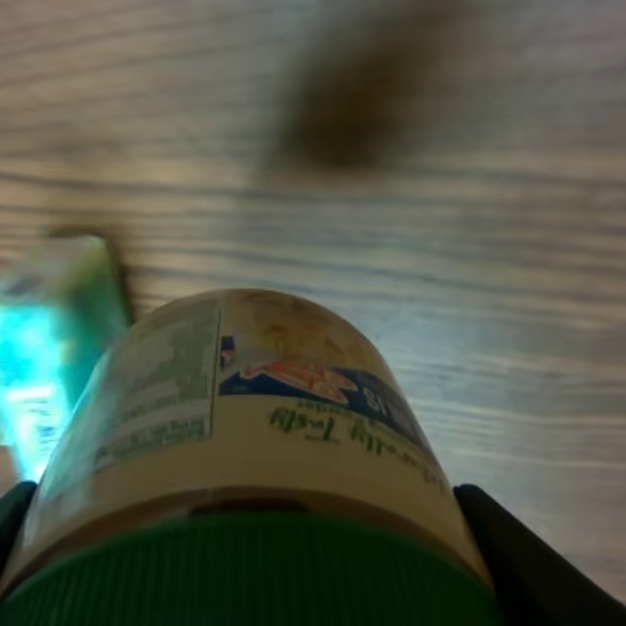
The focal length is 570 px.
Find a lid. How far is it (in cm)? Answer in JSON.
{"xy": [223, 567], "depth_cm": 5.9}
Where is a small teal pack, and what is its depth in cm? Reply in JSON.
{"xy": [49, 313], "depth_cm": 15.7}
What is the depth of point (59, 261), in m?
0.18
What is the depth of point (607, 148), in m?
0.15
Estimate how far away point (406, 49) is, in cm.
14.5
